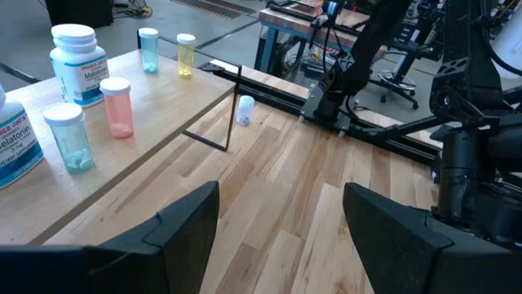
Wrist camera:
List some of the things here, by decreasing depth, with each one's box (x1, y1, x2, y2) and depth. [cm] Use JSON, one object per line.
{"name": "white pill bottle", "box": [236, 96, 254, 126], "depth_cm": 59.5}
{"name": "yellow pill vial", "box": [177, 33, 195, 78], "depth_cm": 39.7}
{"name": "clear blue pill vial", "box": [139, 28, 159, 74], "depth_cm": 38.5}
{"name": "white pill bottle", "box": [50, 24, 109, 107], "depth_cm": 28.7}
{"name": "pink pill vial", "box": [100, 78, 134, 139], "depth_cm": 25.3}
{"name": "wooden shelf", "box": [0, 51, 234, 244], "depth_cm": 20.7}
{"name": "clear blue pill vial", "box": [43, 103, 94, 175], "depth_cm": 20.7}

